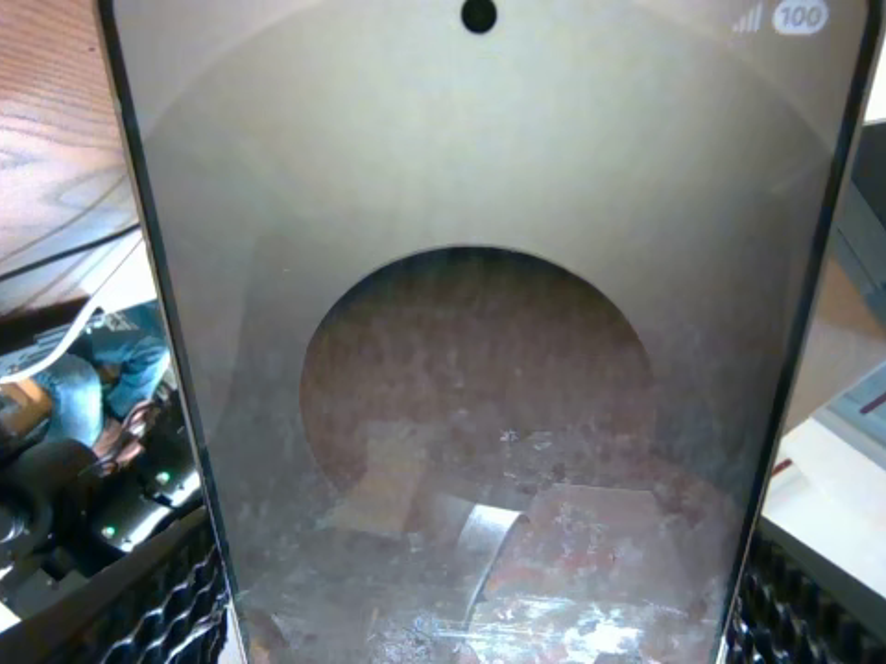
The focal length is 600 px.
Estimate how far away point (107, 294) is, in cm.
62.2
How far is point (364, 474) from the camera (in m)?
0.087
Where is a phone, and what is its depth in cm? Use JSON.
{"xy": [490, 194], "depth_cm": 7.0}
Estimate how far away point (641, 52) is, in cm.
6.3
